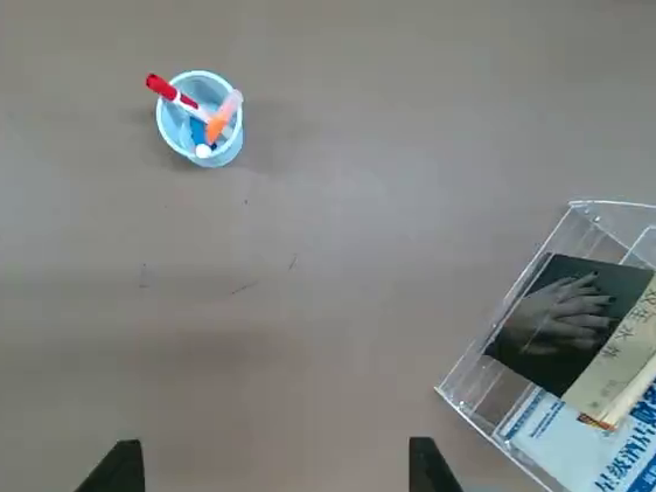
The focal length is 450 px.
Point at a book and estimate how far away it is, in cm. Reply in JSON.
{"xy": [590, 333], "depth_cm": 48.1}
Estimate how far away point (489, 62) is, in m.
0.581
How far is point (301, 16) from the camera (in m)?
0.564
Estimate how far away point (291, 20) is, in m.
0.564
